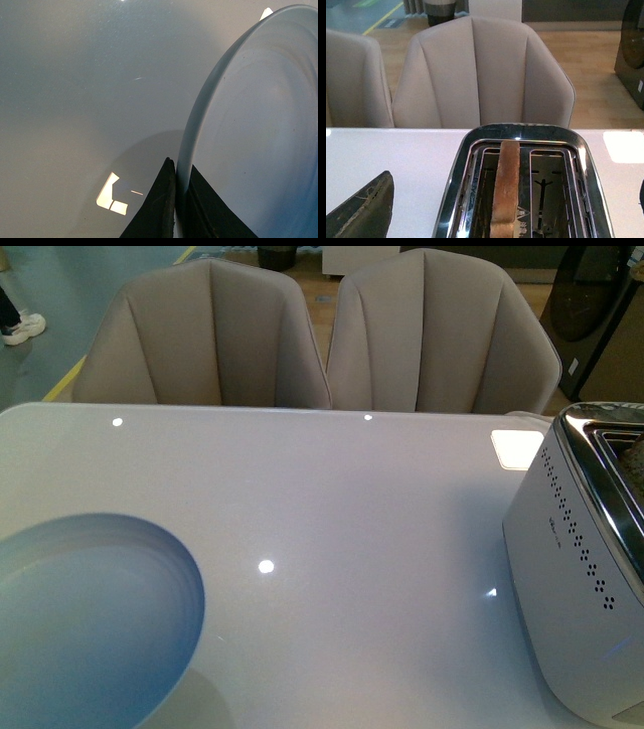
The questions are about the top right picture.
Looking at this photo, what's the depth of the bread @ [503, 204], in m? Reply in plain English. I'd say 0.240 m.
Distance of point [335, 32] from the lens, in m? Reply in plain English. The camera is 0.829 m from point [335, 32].
depth of the toaster @ [522, 212]
In m, please. Reply in plain English. The depth is 0.269 m.
I'm checking: point [556, 69] further than 0.6 m from the camera? (yes/no) yes
Distance of the toaster @ [522, 212] relative to the bread @ [503, 204], in m? Reply in plain English. 0.038 m
How distant is point [335, 32] from point [552, 166], in m? Reply in plain English. Straight line: 0.748 m.
